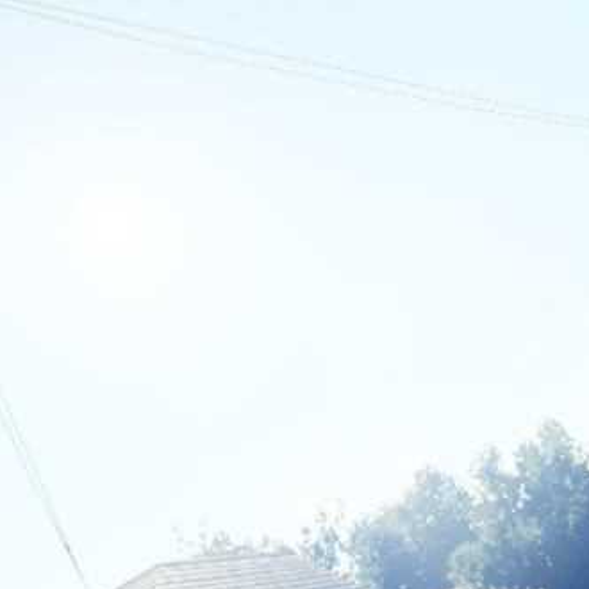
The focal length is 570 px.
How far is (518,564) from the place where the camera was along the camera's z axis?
37237mm

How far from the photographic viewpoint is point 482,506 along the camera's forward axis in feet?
141

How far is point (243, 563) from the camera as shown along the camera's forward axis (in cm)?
1721

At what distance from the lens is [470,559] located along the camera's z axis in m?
40.6

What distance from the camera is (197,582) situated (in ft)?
48.5

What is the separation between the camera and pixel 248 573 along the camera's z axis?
1637 cm
